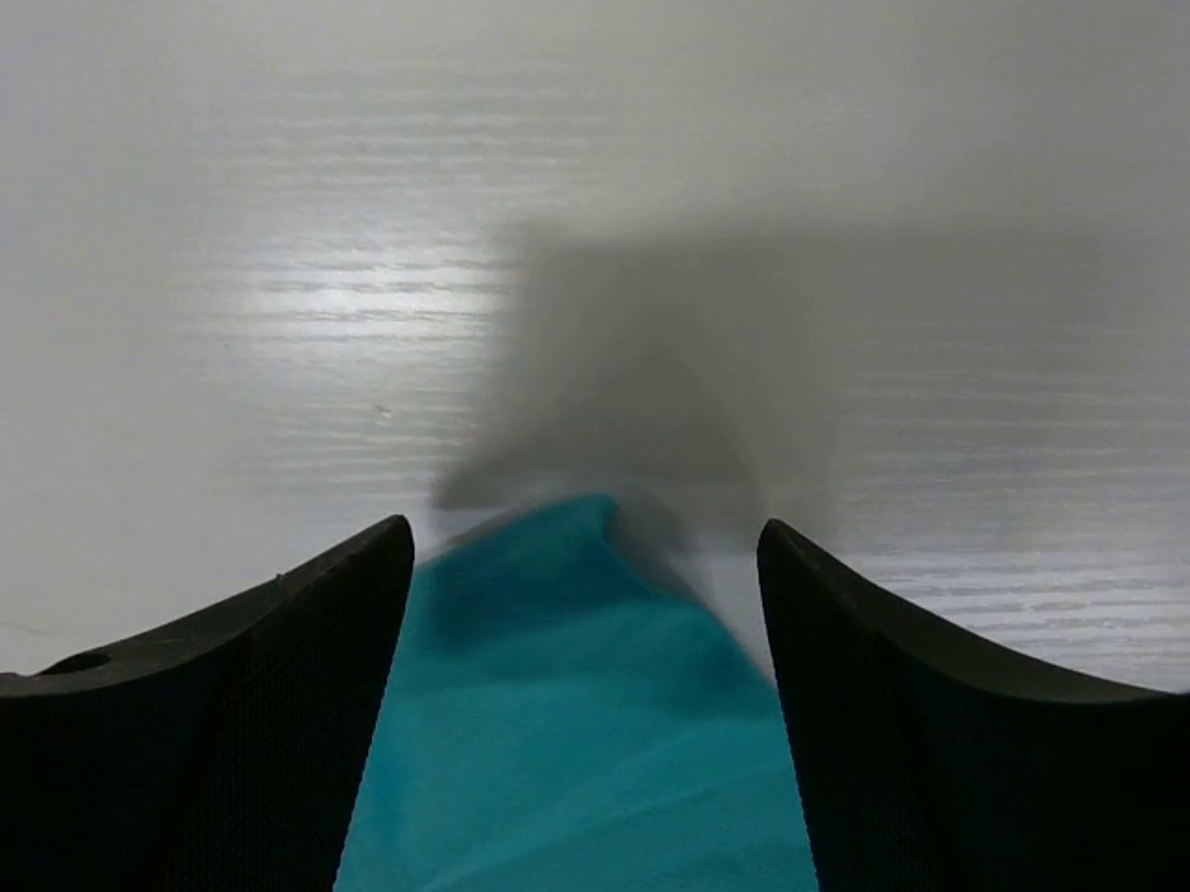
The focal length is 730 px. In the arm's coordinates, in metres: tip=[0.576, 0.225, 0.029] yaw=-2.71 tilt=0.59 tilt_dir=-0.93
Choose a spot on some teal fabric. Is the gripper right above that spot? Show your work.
Teal fabric: at (581, 738)
Going straight down, the gripper lands at: (587, 524)
Offset right in the image ≈ -0.002 m
Offset up in the image ≈ -0.052 m
Image right, in the arm's axes = (cos(yaw), sin(yaw)) = (cos(-2.71), sin(-2.71)) = (-0.908, -0.418)
Image up, in the arm's axes = (-sin(yaw), cos(yaw)) = (0.418, -0.908)
Move = offset right × image right + offset up × image up = -0.002 × (-0.908, -0.418) + (-0.052) × (0.418, -0.908) = (-0.020, 0.048) m
Goal = tip + move = (0.576, 0.225) + (-0.020, 0.048) = (0.556, 0.273) m
Length of the move = √((-0.020)² + 0.048²) = 0.052 m
Lined up (within 0.02 m)? 0.052 ≥ 0.02, so no
